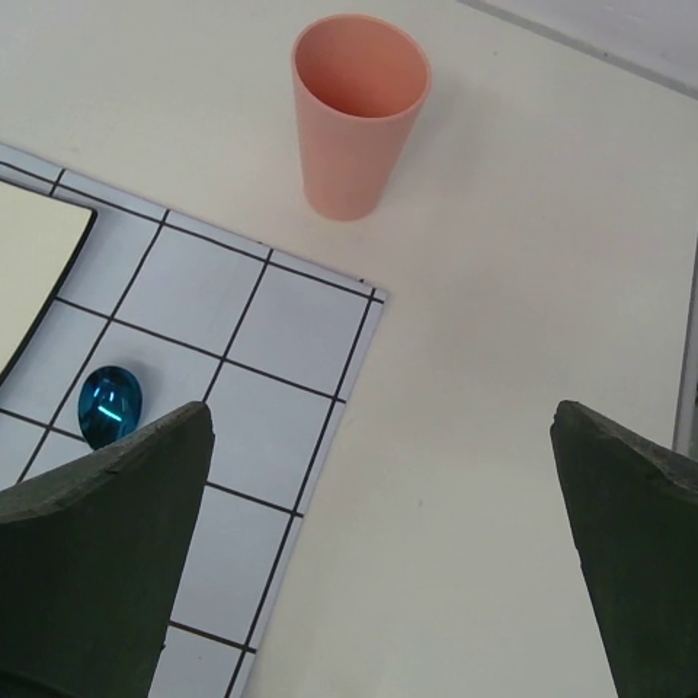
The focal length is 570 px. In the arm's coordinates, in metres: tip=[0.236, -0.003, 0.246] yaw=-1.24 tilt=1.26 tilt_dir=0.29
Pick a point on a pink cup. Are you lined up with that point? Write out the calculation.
Pink cup: at (362, 79)
Where the gripper would land if it went straight down: (331, 504)
Offset right in the image ≈ 0.008 m
Offset up in the image ≈ 0.283 m
Image right, in the arm's axes = (cos(yaw), sin(yaw)) = (cos(-1.24), sin(-1.24)) = (0.325, -0.946)
Image up, in the arm's axes = (-sin(yaw), cos(yaw)) = (0.946, 0.325)
Move = offset right × image right + offset up × image up = 0.008 × (0.325, -0.946) + 0.283 × (0.946, 0.325) = (0.270, 0.084) m
New position = tip + move = (0.236, -0.003) + (0.270, 0.084) = (0.506, 0.081) m
Distance to move = √(0.270² + 0.084²) = 0.283 m
Lined up (within 0.02 m)? 0.283 ≥ 0.02, so no
